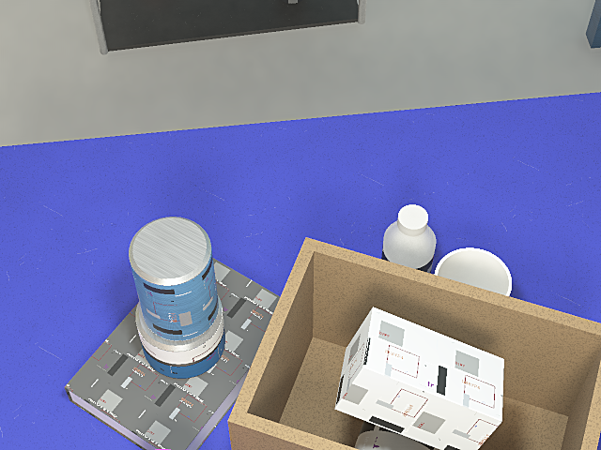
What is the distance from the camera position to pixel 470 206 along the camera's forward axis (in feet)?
4.13

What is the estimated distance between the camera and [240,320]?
1137 millimetres

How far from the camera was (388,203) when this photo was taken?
1262 millimetres

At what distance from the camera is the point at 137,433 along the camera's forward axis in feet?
3.49

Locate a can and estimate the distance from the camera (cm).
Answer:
(175, 277), 95.4 cm

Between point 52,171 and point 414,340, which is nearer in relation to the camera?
point 414,340

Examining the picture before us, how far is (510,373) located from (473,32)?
5.181ft

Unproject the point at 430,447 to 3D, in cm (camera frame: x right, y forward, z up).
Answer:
(12.1, 101.2, -20.7)

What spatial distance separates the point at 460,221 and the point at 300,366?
0.27 meters

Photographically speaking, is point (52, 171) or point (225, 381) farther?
point (52, 171)

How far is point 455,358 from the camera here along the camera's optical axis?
0.94 metres

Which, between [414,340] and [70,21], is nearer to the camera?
[414,340]

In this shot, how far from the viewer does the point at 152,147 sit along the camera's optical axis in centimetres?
131.1

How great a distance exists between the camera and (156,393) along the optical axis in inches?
42.88

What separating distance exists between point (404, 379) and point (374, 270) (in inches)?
5.69

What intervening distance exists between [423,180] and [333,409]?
12.40 inches

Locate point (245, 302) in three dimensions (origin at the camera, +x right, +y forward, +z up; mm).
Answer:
(-58, 1149, -82)

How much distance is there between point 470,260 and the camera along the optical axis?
3.619 feet
